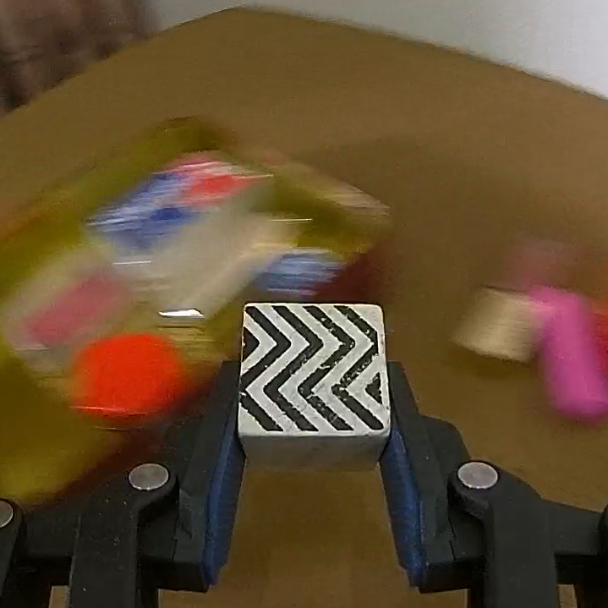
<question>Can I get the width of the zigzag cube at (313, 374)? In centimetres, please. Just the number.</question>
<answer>2.9</answer>
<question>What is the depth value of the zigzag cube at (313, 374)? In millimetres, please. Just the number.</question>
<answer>100</answer>
